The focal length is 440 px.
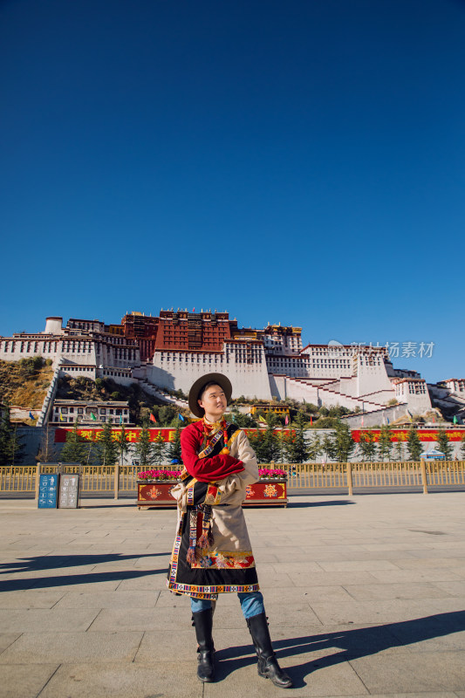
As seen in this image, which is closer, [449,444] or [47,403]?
[449,444]

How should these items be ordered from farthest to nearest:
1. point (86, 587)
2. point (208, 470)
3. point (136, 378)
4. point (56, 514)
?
point (136, 378) > point (56, 514) > point (86, 587) > point (208, 470)

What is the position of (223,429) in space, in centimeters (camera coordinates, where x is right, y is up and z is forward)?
(-6, -57, 313)

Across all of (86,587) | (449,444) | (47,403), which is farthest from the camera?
(47,403)

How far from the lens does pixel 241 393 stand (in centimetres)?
7669

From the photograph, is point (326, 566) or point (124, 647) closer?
point (124, 647)

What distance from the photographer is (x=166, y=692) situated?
2.35 meters

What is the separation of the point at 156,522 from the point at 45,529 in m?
2.27

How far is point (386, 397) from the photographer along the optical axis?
76.1 meters

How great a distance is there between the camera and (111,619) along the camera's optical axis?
345 cm

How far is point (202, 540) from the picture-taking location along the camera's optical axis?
2.82m

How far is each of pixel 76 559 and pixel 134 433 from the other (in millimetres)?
38747

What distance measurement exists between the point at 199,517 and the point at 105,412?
55693mm

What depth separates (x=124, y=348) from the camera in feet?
258

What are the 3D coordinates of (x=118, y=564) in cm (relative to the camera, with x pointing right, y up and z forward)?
(-140, -263, 539)

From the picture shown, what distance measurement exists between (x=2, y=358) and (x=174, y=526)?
71.9 meters

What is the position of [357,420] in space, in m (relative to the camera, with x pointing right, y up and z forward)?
(17.85, -10.18, 62.97)

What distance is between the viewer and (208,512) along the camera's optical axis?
113 inches

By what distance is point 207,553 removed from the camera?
9.23 ft

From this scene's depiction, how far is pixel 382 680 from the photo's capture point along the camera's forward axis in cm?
244

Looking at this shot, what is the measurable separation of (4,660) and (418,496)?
1504 centimetres

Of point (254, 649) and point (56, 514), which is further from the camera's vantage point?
point (56, 514)

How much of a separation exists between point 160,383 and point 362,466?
190 feet
